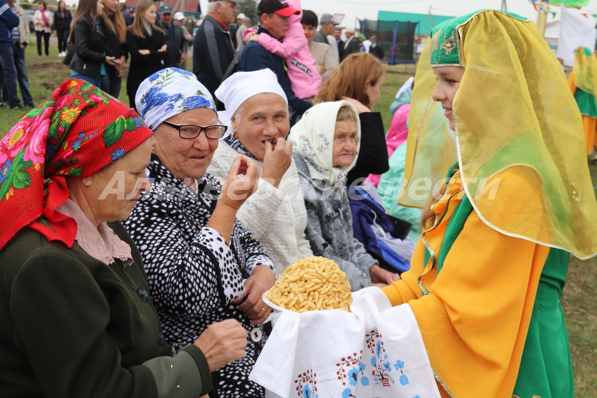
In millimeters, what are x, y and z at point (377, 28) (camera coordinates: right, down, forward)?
(3656, -7876, 25511)

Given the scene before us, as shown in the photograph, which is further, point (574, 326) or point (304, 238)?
point (574, 326)

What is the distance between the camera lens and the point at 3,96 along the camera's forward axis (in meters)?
9.05

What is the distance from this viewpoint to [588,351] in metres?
4.14

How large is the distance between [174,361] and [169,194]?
736 millimetres

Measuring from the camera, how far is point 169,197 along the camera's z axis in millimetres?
2189

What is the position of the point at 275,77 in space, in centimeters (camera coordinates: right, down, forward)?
(-14, -72, 326)

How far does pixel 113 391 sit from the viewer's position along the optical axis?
1.46 m

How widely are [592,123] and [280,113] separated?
30.2 ft

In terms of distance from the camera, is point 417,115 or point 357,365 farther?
point 417,115

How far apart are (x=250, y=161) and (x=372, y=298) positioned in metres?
0.82

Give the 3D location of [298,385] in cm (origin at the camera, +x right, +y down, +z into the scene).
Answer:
(0, 61, 182)

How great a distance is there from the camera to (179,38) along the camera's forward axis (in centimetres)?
1046

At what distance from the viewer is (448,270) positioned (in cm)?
174

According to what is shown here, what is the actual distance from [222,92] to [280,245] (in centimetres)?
95

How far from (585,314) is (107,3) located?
6604 millimetres

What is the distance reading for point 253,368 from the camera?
1.77m

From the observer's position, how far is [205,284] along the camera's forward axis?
199 cm

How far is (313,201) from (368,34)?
2414cm

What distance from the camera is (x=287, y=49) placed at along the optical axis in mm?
5175

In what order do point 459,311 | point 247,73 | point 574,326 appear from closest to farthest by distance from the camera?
1. point 459,311
2. point 247,73
3. point 574,326

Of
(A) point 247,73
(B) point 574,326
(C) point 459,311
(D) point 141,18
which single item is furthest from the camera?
(D) point 141,18

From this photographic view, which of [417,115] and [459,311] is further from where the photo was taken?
[417,115]
